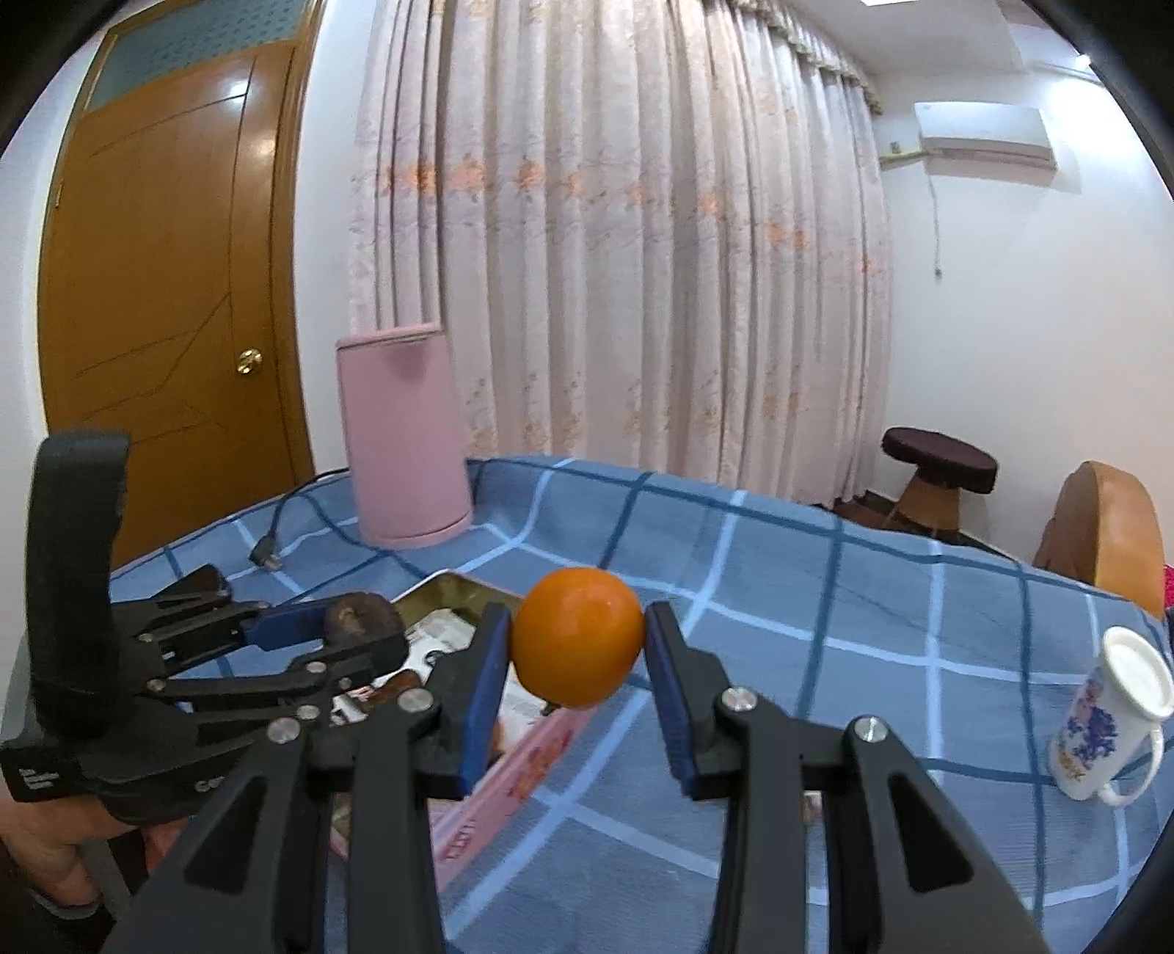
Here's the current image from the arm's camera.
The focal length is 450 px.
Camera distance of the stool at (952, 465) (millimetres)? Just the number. 1381
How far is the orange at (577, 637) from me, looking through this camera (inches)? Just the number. 4.2
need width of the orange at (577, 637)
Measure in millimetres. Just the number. 33
